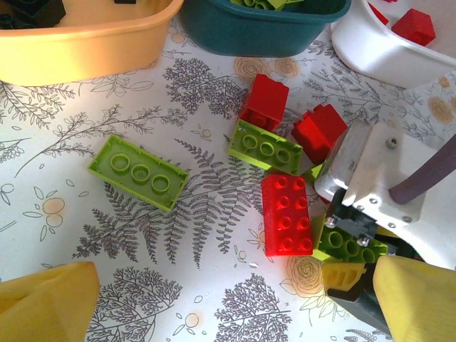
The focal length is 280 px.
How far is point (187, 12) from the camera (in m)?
0.238
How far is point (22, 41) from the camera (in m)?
0.152
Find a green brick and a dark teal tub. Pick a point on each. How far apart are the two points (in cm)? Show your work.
Green brick: at (132, 169), depth ≈ 19.7 cm
Dark teal tub: at (225, 28), depth ≈ 23.2 cm
Offset in the image plane ≈ 13.6 cm
Depth offset = 23.2 − 19.7 = 3.5 cm
Total distance = √(offset in the image plane² + depth offset²) = √(13.6² + 3.5²) = 14.0 cm
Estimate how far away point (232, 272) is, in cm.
20.7
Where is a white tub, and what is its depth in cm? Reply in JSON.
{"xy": [368, 46], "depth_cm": 28.6}
